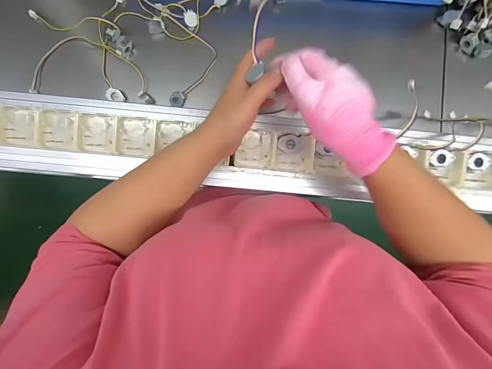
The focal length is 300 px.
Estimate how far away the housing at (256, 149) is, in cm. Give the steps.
Endpoints: (233, 156), (273, 156)
Real size ≈ 5.2 cm
Size in the image = 273 - 233 = 40 px
Distance = focal length × real size / size in the image = 300 × 5.2 / 40 = 39.0 cm
